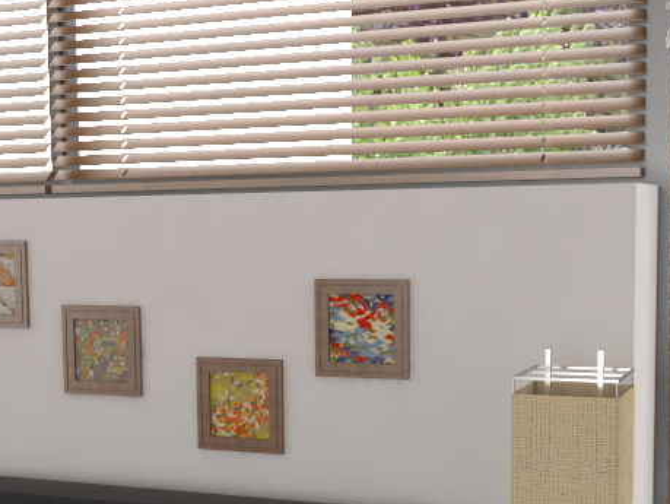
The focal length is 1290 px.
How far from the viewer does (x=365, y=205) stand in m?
2.63

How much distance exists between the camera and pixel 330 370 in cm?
265

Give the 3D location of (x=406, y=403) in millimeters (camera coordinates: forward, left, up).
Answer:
(2607, -143, -306)

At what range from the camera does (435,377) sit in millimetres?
2585

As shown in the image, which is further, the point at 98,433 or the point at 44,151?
the point at 44,151

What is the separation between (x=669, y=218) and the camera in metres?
2.72

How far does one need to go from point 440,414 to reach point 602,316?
1.22ft

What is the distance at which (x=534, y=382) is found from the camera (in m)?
2.39

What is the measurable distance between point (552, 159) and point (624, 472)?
2.58 feet

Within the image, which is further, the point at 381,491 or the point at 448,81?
the point at 448,81

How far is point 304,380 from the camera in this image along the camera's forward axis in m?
2.68

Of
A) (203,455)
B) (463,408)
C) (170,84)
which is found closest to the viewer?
(463,408)

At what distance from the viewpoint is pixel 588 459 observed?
218 cm

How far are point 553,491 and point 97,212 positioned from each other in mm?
1211

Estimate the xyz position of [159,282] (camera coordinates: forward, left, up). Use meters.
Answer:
(2.80, 0.38, -0.07)

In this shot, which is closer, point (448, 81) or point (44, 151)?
point (448, 81)

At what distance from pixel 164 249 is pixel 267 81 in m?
0.52

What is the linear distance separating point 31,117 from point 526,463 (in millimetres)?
1649

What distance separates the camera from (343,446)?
266 centimetres

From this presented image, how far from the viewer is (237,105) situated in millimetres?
3035

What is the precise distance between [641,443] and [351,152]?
2.93ft

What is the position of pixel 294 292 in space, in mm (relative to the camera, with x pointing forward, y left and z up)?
(2688, 85, -85)

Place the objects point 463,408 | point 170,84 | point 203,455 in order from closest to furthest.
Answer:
point 463,408, point 203,455, point 170,84
